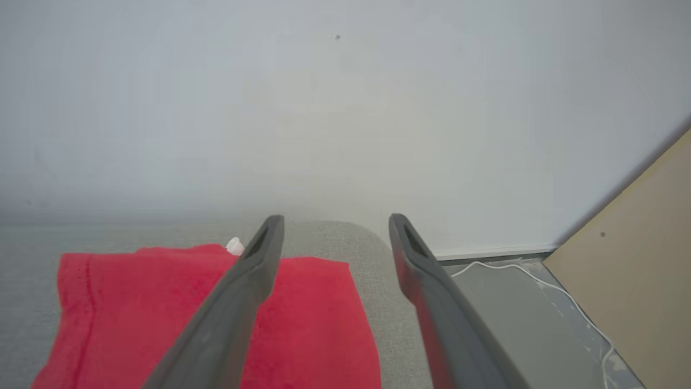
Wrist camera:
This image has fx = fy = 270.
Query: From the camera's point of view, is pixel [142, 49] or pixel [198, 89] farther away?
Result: Pixel [198, 89]
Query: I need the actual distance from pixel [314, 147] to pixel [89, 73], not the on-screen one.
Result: Approx. 28.7 centimetres
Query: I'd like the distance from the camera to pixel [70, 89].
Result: Approx. 28.6 centimetres
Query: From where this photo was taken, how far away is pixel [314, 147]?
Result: Approx. 43.5 centimetres
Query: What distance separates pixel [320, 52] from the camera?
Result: Approx. 34.3 centimetres
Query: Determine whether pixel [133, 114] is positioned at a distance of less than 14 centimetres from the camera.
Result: No
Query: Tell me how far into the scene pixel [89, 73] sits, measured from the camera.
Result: Approx. 28.1 centimetres
